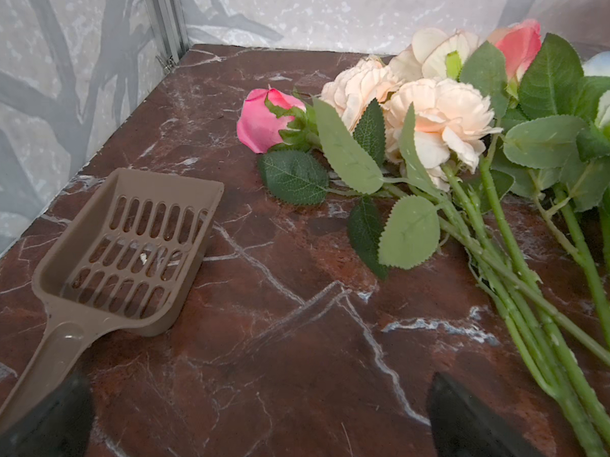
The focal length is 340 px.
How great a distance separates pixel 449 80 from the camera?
9.13 inches

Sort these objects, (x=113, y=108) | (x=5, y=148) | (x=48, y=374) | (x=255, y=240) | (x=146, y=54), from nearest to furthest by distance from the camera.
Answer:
(x=48, y=374)
(x=255, y=240)
(x=5, y=148)
(x=113, y=108)
(x=146, y=54)

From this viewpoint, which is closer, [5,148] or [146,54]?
[5,148]

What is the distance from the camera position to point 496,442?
0.08 metres

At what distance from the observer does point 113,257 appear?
204 millimetres

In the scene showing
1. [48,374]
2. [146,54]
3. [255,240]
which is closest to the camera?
[48,374]

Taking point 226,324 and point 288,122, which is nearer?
point 226,324

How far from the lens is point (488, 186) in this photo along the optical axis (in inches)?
8.73

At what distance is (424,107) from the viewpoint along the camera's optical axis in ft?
0.72

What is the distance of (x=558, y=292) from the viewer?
207mm

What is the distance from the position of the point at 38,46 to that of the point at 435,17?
399 millimetres

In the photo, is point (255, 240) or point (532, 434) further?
point (255, 240)

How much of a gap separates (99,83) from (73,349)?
11.49 inches

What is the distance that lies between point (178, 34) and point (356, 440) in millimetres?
454

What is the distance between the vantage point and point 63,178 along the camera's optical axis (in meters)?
0.32

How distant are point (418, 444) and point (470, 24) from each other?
0.39 m

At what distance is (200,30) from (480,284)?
427mm

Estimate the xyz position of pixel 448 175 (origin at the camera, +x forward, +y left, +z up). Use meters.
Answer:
(0.224, -0.087, 0.032)

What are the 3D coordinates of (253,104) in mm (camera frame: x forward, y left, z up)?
(246, 39, 87)

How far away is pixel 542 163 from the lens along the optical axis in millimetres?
229

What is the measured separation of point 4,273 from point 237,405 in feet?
0.57

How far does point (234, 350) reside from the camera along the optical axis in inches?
7.12

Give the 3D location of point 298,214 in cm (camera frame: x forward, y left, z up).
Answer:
(23.7, 0.6, 1.0)
